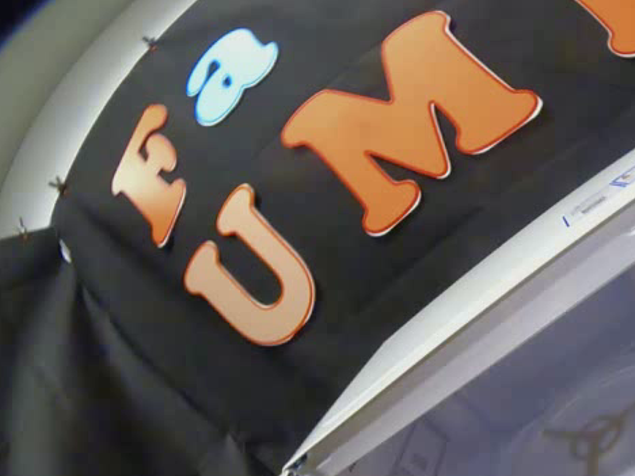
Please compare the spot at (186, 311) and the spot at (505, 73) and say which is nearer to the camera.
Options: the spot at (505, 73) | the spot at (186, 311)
the spot at (505, 73)
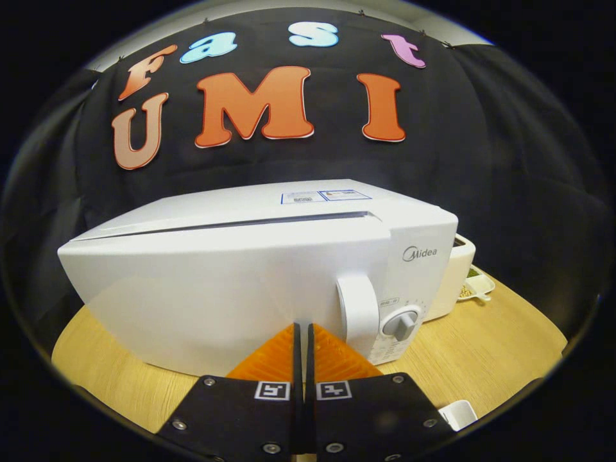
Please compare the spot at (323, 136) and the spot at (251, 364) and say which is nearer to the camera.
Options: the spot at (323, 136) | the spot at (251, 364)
the spot at (251, 364)
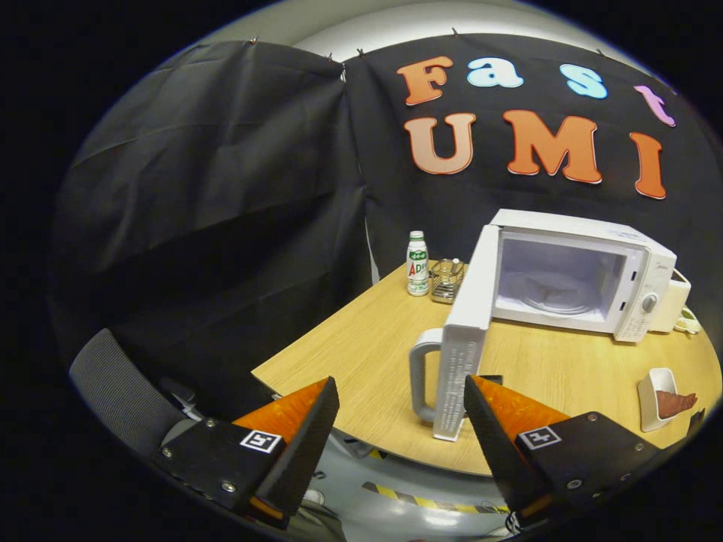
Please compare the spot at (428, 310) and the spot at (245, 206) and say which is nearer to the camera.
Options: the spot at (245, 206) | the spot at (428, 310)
the spot at (428, 310)
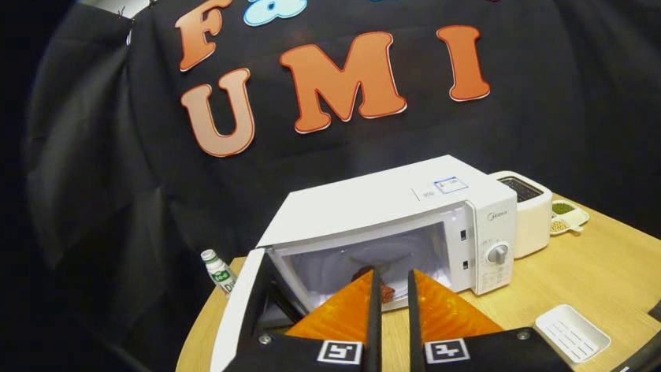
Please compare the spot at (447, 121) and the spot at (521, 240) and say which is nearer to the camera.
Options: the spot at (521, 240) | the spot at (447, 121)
the spot at (521, 240)
